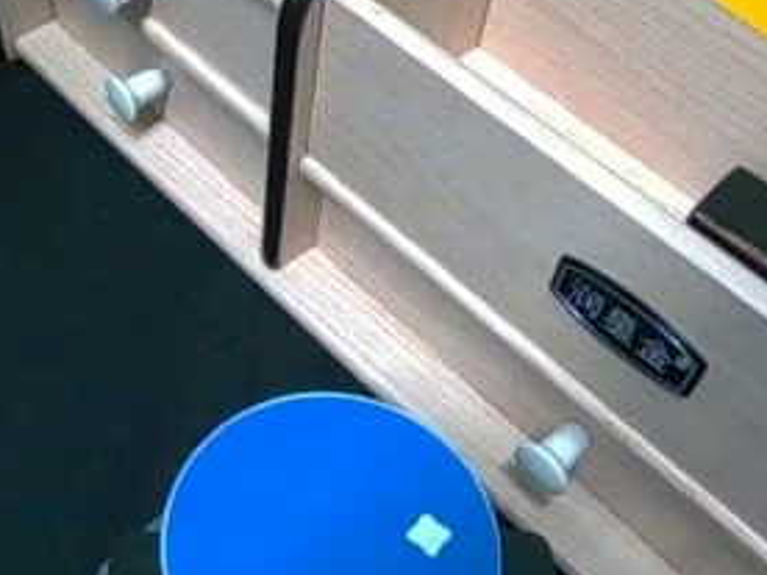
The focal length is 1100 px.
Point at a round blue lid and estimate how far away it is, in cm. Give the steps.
Position in the image: (332, 551)
Endpoints: (162, 555), (498, 555)
Size in the image = 498 − 162 = 336 px
True size ≈ 5.4 cm
Distance = focal length × true size / size in the image = 1100 × 5.4 / 336 = 17.7 cm
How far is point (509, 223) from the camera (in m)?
0.196
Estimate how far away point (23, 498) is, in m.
0.232
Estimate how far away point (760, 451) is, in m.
0.177
